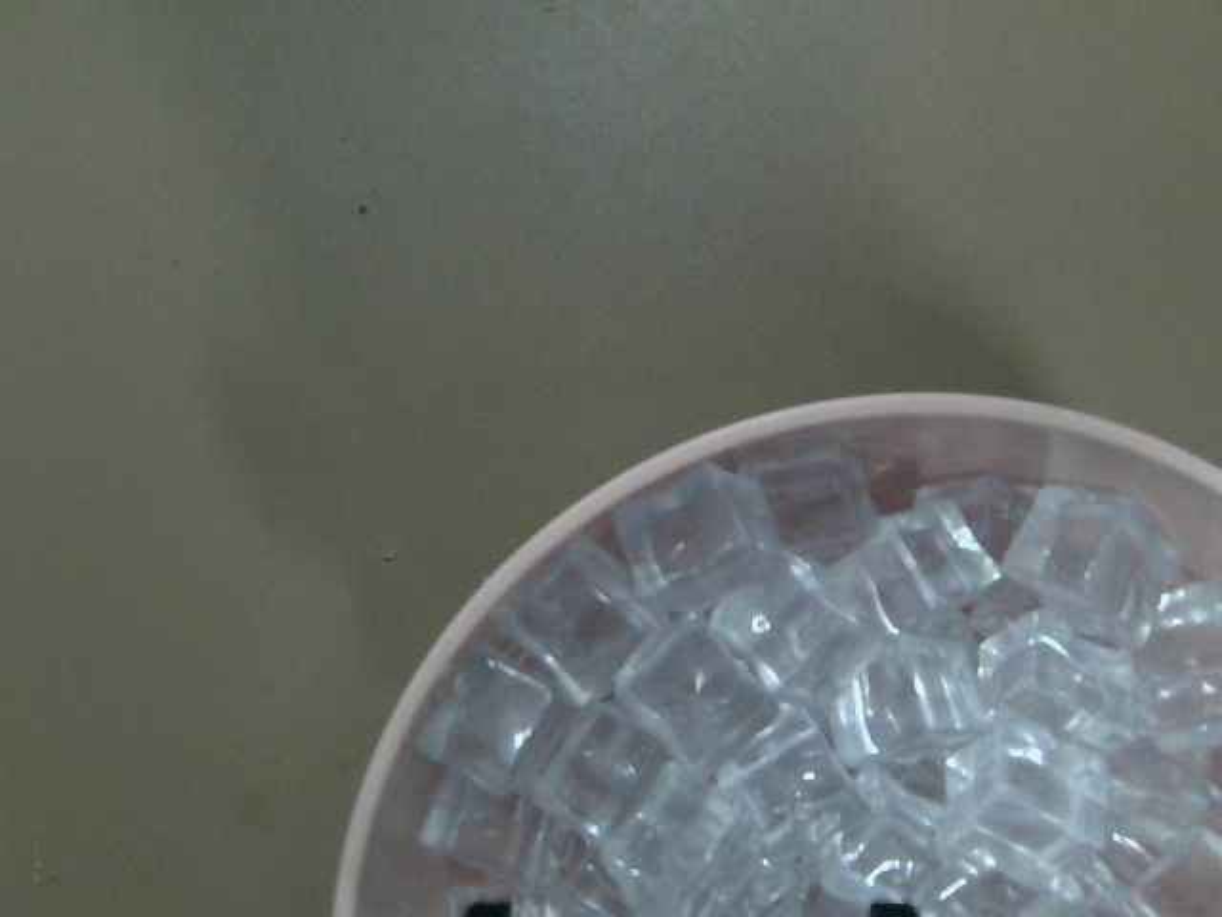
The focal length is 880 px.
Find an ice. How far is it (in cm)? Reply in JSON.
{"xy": [1089, 553], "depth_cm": 18.1}
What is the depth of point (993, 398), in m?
0.239
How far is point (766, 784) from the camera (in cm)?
17.8
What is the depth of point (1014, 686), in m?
0.178
